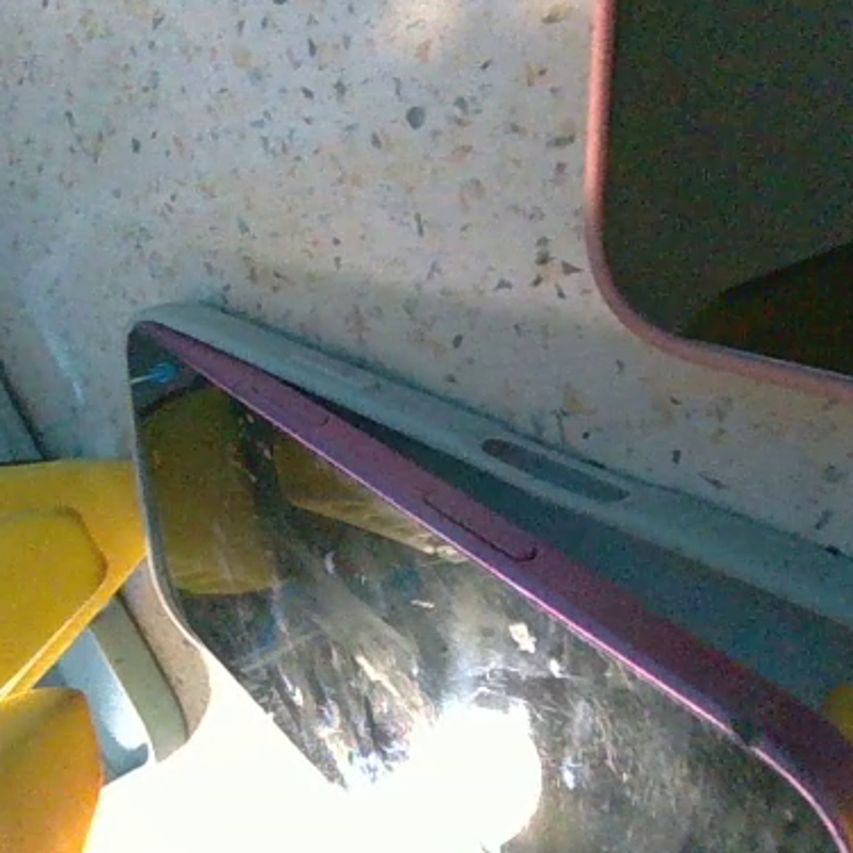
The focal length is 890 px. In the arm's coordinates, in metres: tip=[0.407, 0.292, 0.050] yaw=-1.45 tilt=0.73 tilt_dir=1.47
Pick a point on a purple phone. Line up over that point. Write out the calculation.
Purple phone: pixel (615, 783)
Spot straight below the gripper: (516, 687)
Gap right in the image ≈ 0.015 m
Gap up in the image ≈ -0.005 m
Image right, in the arm's axes = (cos(yaw), sin(yaw)) = (cos(-1.45), sin(-1.45)) = (0.121, -0.993)
Image up, in the arm's axes = (-sin(yaw), cos(yaw)) = (0.993, 0.121)
Move = gap right · image right + gap up · image up = 0.015 · (0.121, -0.993) + (-0.005) · (0.993, 0.121) = (-0.003, -0.015) m
Goal = tip + move = (0.407, 0.292) + (-0.003, -0.015) = (0.404, 0.277) m
Length of the move = √((-0.003)² + (-0.015)²) = 0.015 m
Lined up already (within 0.02 m)? 0.015 < 0.02, so yes
